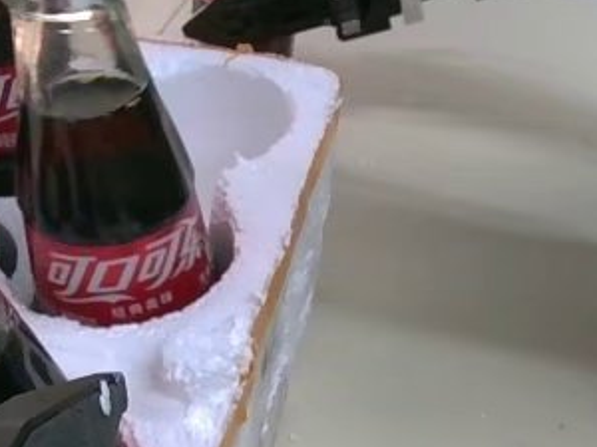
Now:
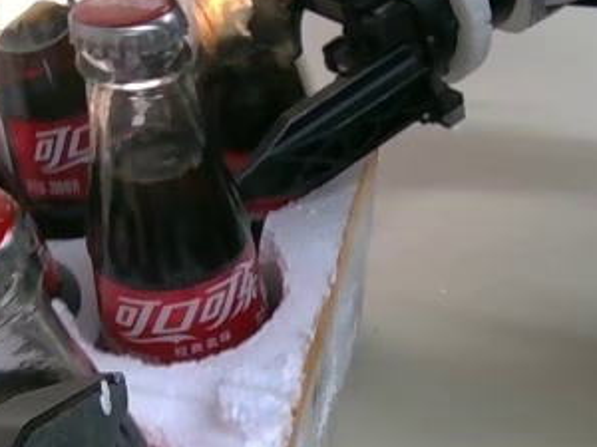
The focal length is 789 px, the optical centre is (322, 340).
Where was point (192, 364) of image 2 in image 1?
[133, 327]
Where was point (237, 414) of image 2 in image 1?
[181, 374]
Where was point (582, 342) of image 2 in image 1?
[532, 315]
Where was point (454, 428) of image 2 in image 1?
[404, 399]
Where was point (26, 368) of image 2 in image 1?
out of view
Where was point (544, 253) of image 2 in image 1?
[495, 225]
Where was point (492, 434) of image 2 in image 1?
[442, 405]
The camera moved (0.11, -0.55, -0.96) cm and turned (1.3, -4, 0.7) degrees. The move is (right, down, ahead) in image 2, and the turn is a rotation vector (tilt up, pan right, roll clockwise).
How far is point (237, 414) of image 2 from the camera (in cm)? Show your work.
In image 1: (181, 374)
Lens distortion: small
With the camera's turn undone = (181, 374) rotated by (-1.3, 4, -0.7) degrees = (238, 393)
Shift in y = 393 - 414 = -21 px
Pixels from centre = 393 - 340 = 53 px
Depth = (focal length * move down - pixels from centre * move ahead) / shift = (789 * (-0.55) - 53 * (-0.96)) / (-21) = (-433.95 - (-50.88)) / (-21) = -383.07 / (-21) = 18.2 cm
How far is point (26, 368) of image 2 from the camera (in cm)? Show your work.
In image 1: out of view, so can't triangulate
Estimated depth: about 14.5 cm
